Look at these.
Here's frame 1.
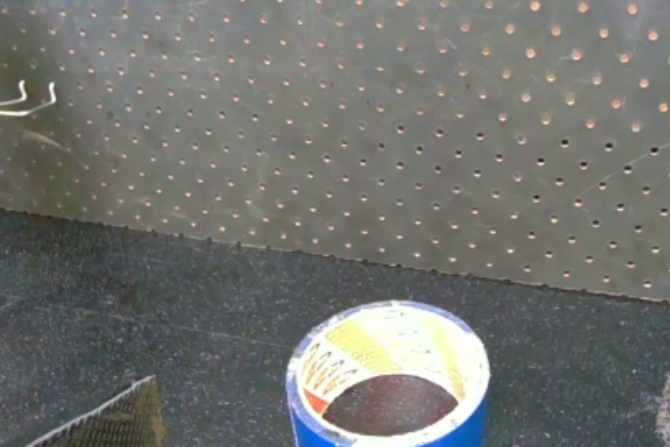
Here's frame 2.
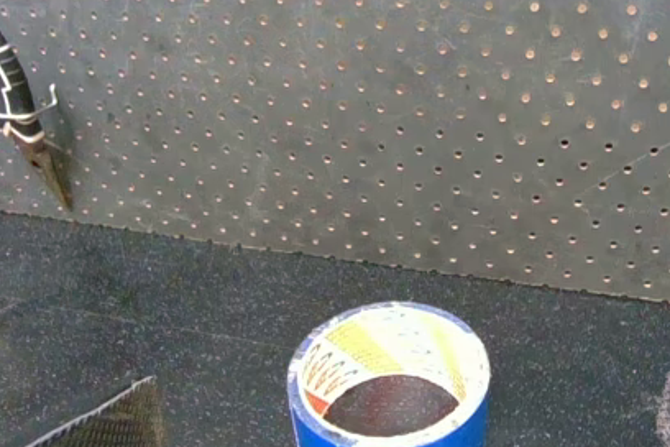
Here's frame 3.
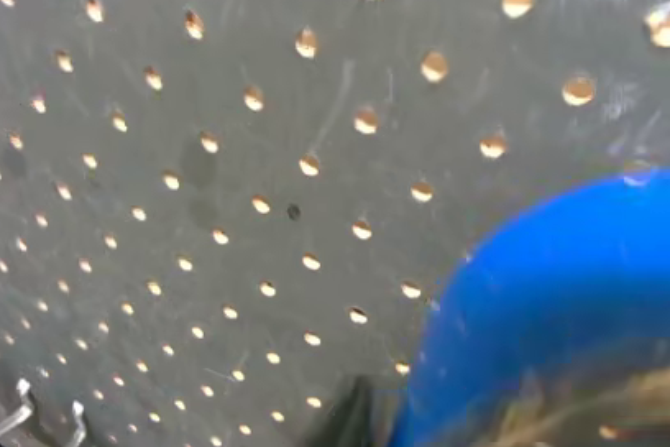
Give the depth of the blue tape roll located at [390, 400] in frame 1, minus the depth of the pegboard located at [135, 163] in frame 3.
144 millimetres.
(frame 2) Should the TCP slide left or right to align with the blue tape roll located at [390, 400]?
Left.
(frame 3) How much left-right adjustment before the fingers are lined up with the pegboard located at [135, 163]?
76 millimetres left.
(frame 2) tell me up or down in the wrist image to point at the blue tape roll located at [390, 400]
Down.
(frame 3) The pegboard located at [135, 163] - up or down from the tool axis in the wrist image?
Up.
